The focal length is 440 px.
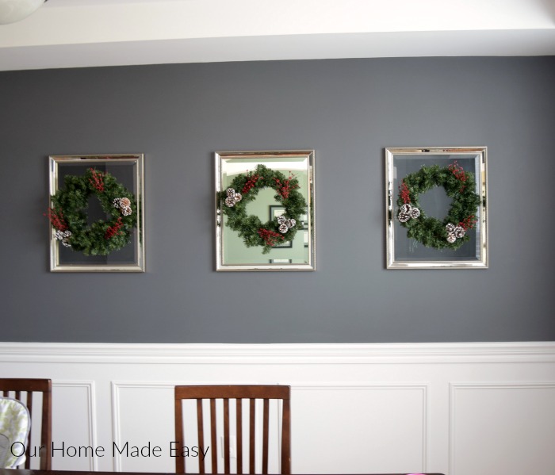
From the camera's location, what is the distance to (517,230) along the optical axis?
2.39m

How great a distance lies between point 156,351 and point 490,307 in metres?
1.84

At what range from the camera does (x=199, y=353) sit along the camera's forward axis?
2.42 meters

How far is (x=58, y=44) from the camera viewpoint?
217 centimetres

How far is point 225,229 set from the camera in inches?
95.3

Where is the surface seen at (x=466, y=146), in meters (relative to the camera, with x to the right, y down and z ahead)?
(1.02, -0.49, 2.39)

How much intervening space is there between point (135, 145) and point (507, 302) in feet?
7.27

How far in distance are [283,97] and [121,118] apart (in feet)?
2.98

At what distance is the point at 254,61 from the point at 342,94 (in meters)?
0.52

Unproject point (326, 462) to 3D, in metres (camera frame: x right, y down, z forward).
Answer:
(0.27, 1.23, 2.40)

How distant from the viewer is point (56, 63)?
2.41m

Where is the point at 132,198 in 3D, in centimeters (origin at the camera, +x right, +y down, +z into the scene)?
(-80, -21, 242)

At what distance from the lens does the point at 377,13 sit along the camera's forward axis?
6.88ft

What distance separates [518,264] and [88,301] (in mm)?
2381

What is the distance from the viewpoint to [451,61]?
2.39m

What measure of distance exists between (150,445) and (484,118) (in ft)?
8.40

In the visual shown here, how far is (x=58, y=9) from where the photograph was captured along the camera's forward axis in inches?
85.7

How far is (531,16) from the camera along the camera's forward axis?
207 cm
